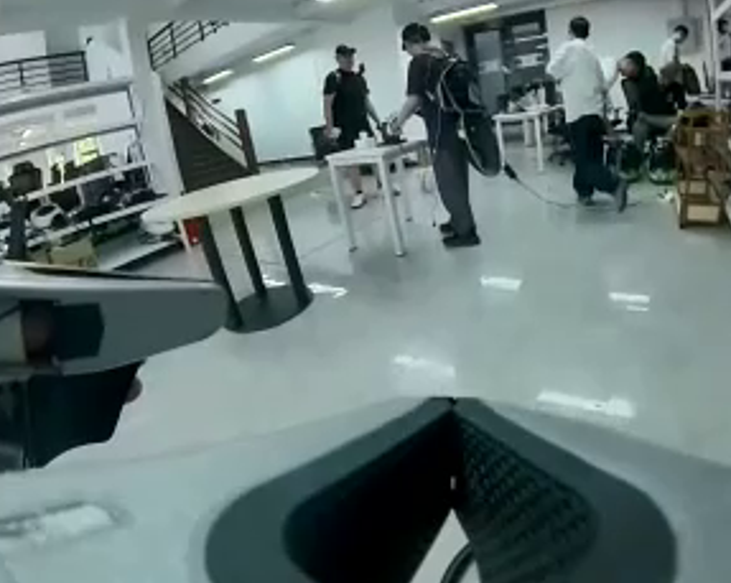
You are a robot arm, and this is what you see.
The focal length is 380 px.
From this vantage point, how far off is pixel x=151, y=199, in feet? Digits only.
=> 12.5
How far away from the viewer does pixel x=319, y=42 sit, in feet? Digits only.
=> 15.4
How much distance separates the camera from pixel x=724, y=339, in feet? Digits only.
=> 3.6
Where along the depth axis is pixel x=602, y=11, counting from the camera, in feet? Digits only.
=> 11.8
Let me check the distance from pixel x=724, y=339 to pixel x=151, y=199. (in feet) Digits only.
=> 15.1
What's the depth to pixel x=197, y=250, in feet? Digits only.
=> 12.7
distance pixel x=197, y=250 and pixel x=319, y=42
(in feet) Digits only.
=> 10.7
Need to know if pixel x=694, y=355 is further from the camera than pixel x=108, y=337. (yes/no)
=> yes
